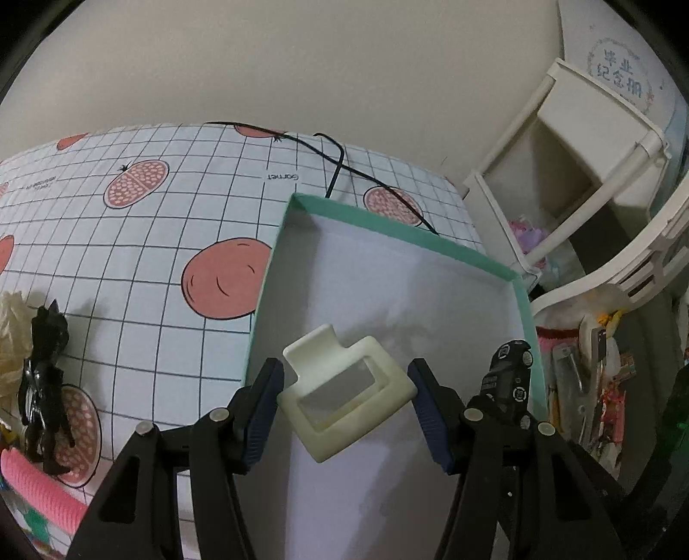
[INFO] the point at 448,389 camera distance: 0.090 m.
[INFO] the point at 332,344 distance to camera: 0.111 m.
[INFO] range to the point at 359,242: 0.200 m.
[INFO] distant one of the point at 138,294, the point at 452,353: The point at 452,353.
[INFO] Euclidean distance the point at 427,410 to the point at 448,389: 0.011 m.
